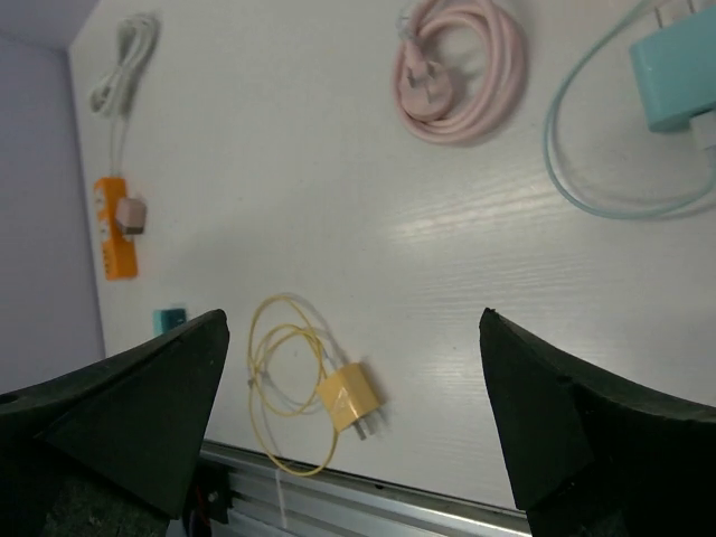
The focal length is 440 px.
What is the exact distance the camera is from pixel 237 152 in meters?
0.475

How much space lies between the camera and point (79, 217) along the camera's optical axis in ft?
2.672

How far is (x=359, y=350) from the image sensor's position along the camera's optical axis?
14.76 inches

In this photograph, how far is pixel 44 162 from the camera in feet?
2.580

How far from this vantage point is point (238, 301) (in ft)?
1.618

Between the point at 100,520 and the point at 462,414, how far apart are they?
26.5cm

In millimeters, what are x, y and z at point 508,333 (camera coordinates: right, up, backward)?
(38, -18, -118)

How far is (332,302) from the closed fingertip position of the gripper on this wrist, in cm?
24.5

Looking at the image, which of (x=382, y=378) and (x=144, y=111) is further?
(x=144, y=111)

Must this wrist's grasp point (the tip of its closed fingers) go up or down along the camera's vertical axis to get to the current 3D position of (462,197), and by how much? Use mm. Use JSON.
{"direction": "up", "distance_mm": 66}

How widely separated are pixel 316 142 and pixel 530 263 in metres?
0.219

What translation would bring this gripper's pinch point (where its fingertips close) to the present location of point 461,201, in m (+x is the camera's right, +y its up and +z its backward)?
(0.070, 0.063, -0.152)

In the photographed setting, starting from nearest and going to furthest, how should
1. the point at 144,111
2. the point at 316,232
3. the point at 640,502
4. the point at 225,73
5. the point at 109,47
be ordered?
the point at 640,502, the point at 316,232, the point at 225,73, the point at 144,111, the point at 109,47

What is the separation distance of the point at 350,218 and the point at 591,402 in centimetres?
30.8

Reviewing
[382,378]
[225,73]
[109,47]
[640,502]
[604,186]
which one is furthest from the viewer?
[109,47]

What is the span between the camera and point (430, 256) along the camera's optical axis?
32.1 centimetres

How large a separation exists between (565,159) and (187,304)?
0.489 meters

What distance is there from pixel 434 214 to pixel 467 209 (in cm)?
2.6

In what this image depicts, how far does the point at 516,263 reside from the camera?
27.8 centimetres

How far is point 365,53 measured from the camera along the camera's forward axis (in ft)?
1.144

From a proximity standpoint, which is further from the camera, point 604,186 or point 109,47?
point 109,47

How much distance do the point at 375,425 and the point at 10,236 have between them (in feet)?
2.406

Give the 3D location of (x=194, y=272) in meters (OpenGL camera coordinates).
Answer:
(-0.220, -0.008, -0.557)

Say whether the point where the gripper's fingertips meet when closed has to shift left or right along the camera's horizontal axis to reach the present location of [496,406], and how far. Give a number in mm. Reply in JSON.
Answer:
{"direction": "right", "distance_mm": 43}

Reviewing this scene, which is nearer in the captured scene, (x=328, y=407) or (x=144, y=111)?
(x=328, y=407)

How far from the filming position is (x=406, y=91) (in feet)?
0.971

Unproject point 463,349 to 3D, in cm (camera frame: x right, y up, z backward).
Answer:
(6.8, -5.8, -30.8)
